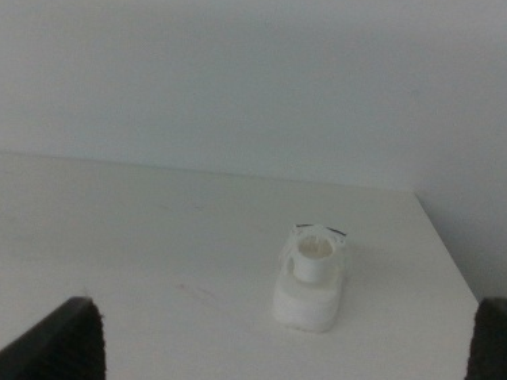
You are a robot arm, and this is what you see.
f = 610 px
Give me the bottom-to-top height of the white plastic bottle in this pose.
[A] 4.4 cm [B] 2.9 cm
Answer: A
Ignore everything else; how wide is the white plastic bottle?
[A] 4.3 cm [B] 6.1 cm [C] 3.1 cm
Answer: A
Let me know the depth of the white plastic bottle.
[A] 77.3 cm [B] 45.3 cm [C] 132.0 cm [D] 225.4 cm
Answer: B
